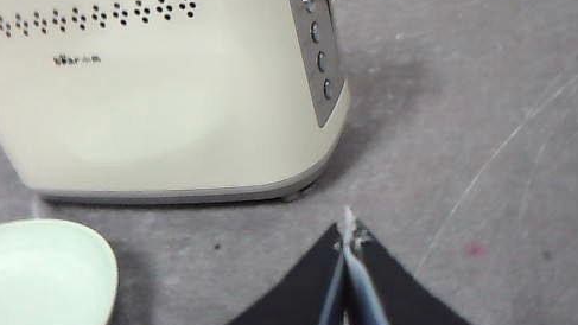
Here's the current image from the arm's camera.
> Suppose the image is mirrored across its horizontal midline. Is the toaster then right or left of centre?
Left
> To push the toaster off the farther of the photo's left and right edges, which side of it do I poke, left or right?
Left
